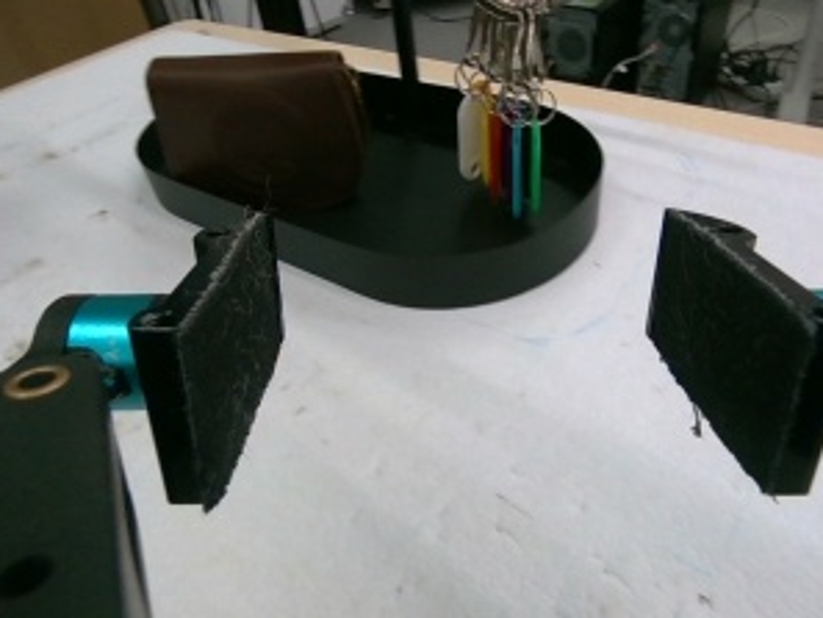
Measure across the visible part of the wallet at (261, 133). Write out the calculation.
Physical size ≈ 11.1 cm
Opposite edges: (159, 133), (367, 133)
Size in the image = 367 − 159 = 208 px
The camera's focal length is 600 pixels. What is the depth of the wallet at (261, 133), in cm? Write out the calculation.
Distance from the camera = focal length × physical size / size in the image = 600 × 11.1 / 208 = 32.0 cm
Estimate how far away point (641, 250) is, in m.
0.283
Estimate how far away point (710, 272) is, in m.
0.089
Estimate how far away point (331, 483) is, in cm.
20.8
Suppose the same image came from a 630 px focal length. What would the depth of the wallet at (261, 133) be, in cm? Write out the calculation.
Distance from the camera = focal length × physical size / size in the image = 630 × 11.1 / 208 = 33.6 cm
